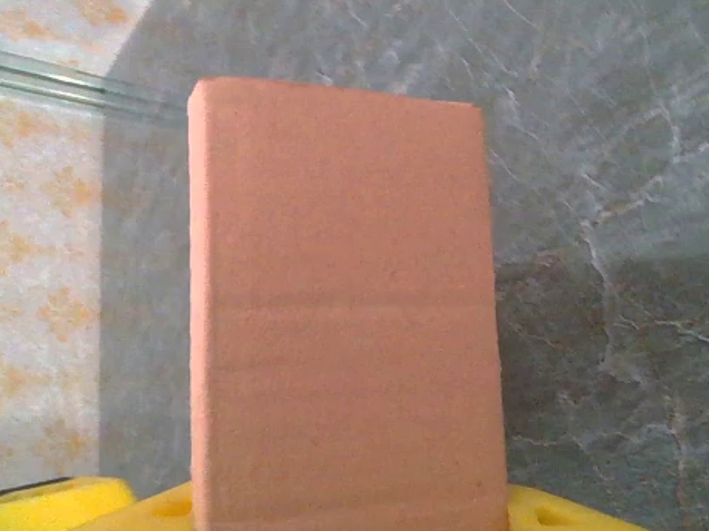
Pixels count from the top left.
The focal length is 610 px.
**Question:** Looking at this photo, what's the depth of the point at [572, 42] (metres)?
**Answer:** Around 0.190 metres

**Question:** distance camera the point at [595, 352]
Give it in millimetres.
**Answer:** Around 175 millimetres

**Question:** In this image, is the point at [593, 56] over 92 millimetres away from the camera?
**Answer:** Yes

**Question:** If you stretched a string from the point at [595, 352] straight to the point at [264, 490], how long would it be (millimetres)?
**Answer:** Around 131 millimetres

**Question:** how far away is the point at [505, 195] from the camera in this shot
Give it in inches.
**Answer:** Around 8.2 inches

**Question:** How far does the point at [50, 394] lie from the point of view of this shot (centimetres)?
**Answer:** Around 65.2 centimetres

